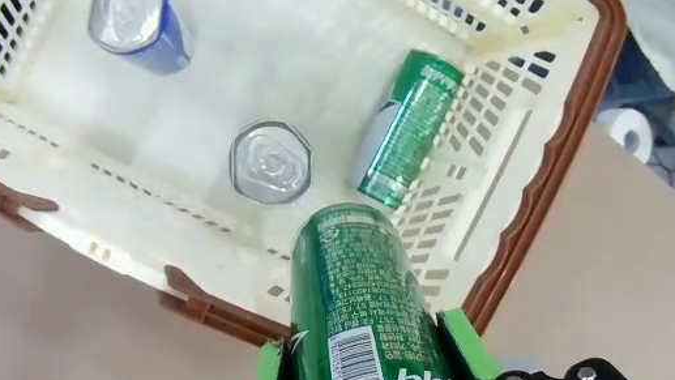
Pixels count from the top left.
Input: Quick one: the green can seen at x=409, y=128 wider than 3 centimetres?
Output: Yes.
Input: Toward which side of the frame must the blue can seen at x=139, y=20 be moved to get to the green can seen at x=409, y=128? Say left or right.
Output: right
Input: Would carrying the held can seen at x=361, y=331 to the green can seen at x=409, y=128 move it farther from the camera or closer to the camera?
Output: farther
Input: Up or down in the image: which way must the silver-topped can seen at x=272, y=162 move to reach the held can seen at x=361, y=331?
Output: down
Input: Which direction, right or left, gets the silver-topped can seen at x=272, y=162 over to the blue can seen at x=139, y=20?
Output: left
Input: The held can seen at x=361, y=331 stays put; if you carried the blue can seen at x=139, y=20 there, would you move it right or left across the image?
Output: right
